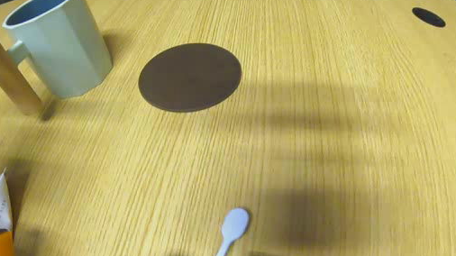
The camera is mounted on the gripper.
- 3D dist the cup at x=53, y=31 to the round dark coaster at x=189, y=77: 13 centimeters
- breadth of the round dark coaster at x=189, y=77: 10 centimeters
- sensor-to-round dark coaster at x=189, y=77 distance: 26 centimeters
